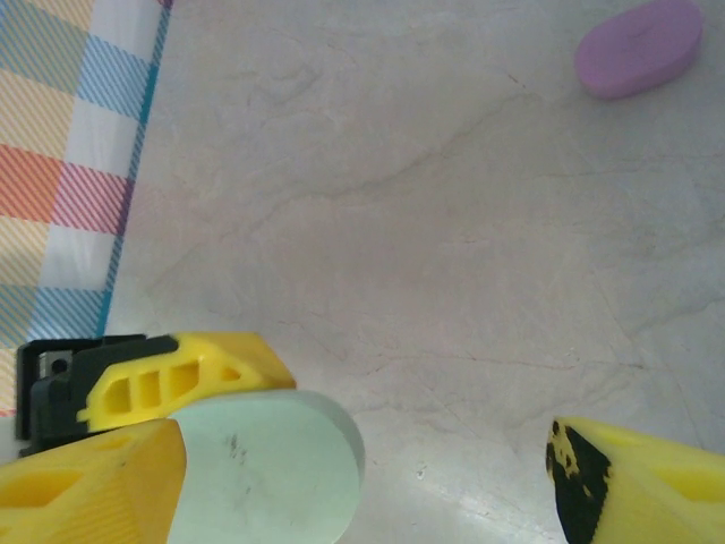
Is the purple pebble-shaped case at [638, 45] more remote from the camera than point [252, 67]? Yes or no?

no

